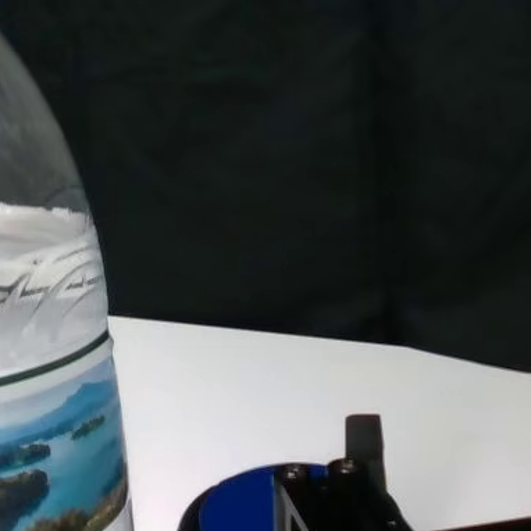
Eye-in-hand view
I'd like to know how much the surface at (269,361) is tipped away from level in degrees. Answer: 0
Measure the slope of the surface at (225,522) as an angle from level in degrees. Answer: 5
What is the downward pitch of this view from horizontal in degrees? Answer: 16
